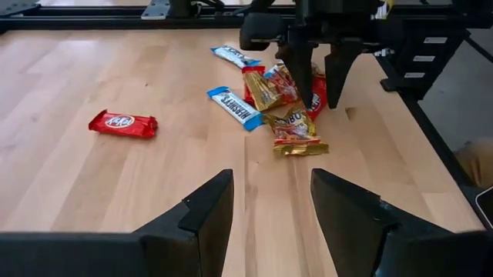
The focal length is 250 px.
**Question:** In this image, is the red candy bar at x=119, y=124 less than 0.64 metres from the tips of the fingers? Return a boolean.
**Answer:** True

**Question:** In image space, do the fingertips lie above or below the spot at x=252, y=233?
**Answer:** Above

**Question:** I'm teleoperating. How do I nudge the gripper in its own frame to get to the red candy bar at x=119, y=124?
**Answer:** 0.174 metres to the left, then 0.032 metres down, then 0.204 metres forward

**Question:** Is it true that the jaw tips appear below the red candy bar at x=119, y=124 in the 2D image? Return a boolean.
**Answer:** True

